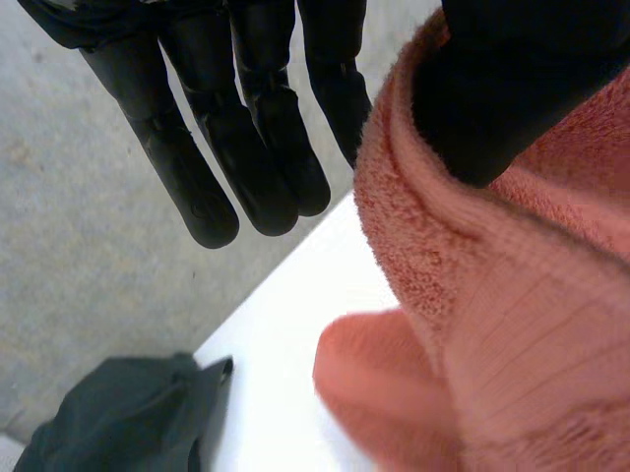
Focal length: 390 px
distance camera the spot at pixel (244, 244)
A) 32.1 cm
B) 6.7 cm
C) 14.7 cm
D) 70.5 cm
D)
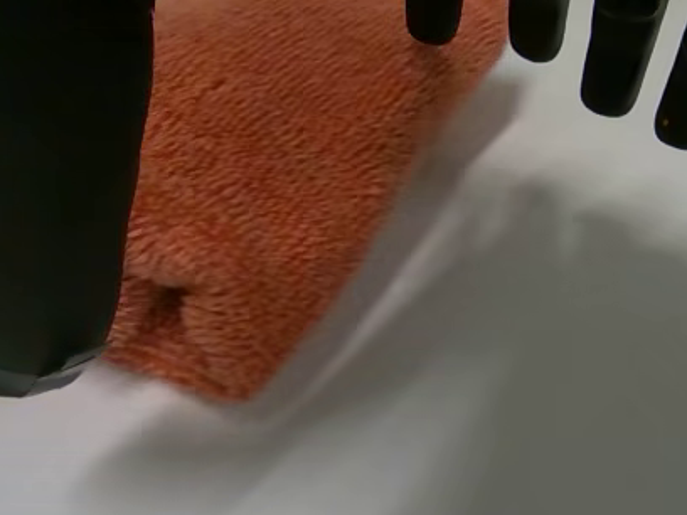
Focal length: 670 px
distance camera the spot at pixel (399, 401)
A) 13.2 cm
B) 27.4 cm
A)
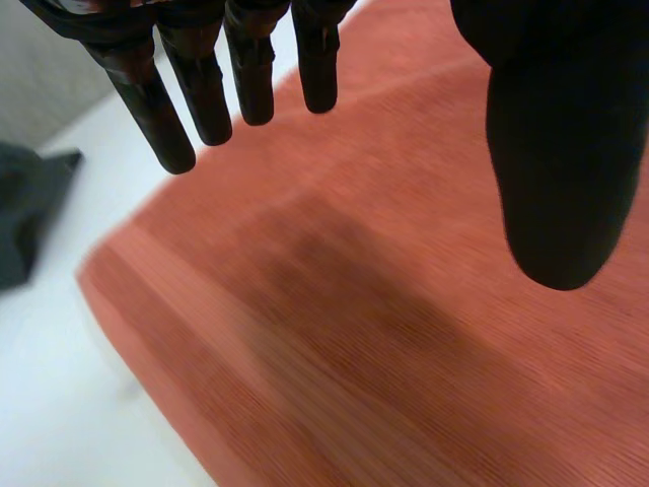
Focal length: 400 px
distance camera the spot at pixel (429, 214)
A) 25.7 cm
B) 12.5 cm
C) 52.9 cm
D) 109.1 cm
A)
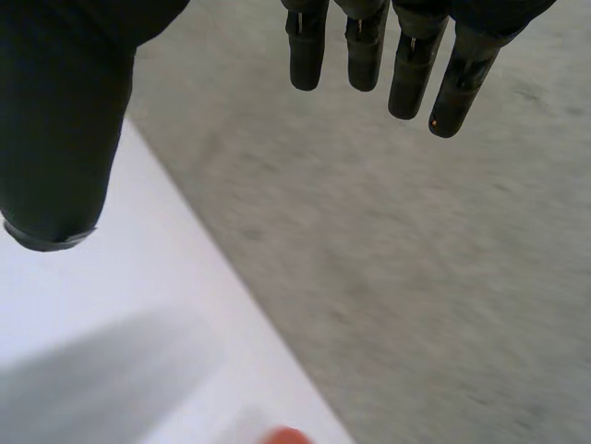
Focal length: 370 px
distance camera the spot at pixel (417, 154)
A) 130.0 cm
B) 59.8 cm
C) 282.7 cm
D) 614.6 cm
B)
